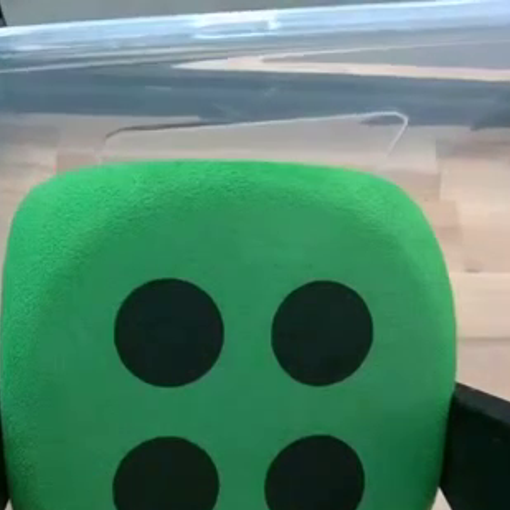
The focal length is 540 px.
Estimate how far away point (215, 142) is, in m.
0.319
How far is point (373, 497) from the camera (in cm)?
8.6
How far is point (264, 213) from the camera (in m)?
0.081
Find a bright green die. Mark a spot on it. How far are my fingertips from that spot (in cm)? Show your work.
Where the fingertips would meet: at (226, 395), depth ≈ 11.0 cm
Bright green die: at (230, 420), depth ≈ 8.3 cm
Ahead = object depth - fingertip depth = 8.3 - 11.0 = -2.7 cm
Right of the fingertips ≈ -0.2 cm
Down from the fingertips ≈ -0.1 cm
Total distance = sqrt(ahead^2 + right^2 + down^2) = sqrt((-2.7)^2 + (-0.2)^2 + (-0.1)^2) = 2.7 cm
